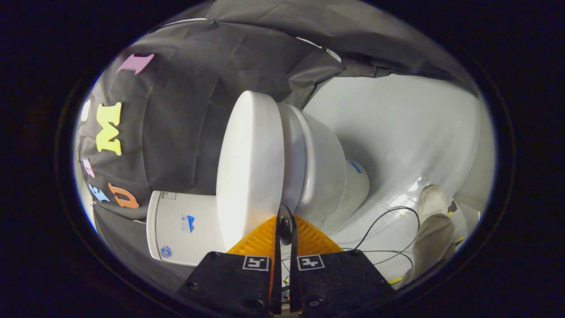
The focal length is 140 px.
The distance of point (303, 96) from the pale floor near (397, 132) is about 675 millimetres.
In this image, the depth of the pale floor near (397, 132) is roughly 342 millimetres.
The distance from the camera to point (179, 160) is 779 millimetres.
The z-distance from the camera to the black cloth wall near (185, 132) is 702 millimetres.
Out of point (226, 127) and point (379, 99), the one further from the camera is point (226, 127).
The camera depth at point (387, 162) is 361 millimetres.
Of point (303, 96) and point (307, 79), the one nearer the lens is point (307, 79).
